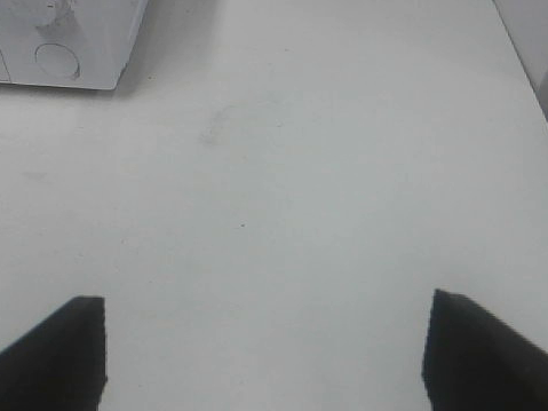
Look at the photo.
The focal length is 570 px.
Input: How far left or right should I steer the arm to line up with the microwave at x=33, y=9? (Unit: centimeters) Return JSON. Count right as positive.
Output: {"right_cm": -16.8}
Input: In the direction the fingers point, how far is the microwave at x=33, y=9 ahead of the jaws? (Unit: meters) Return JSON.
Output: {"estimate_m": 0.357}
